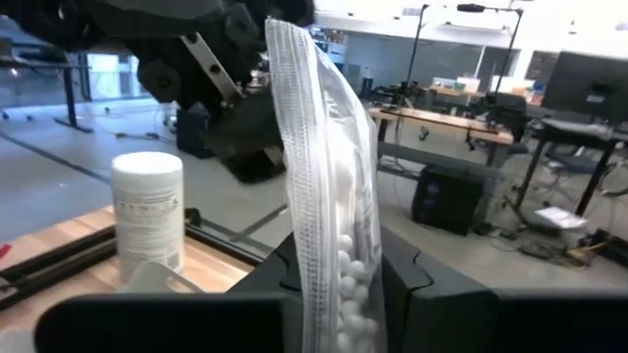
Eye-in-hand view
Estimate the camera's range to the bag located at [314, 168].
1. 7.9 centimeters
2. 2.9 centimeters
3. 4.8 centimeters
1
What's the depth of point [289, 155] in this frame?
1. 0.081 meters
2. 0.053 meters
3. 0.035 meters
1
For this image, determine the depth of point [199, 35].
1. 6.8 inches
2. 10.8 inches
1
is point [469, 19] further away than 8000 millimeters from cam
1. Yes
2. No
2
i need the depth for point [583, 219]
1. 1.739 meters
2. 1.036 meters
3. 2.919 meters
3
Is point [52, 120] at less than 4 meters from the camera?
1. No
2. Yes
1
